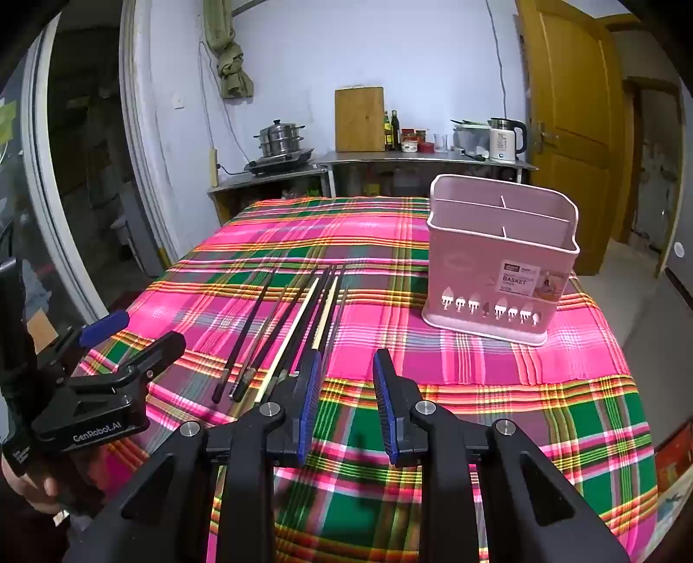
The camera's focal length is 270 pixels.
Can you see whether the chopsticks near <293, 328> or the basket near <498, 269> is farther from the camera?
chopsticks
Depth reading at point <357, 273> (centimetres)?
36.8
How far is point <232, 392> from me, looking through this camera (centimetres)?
22.3
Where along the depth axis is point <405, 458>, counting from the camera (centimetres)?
6.2
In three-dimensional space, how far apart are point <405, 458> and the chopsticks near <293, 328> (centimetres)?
23.9
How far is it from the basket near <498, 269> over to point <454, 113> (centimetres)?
162.8
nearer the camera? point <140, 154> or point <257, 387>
point <257, 387>
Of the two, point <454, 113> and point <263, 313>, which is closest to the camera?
point <263, 313>
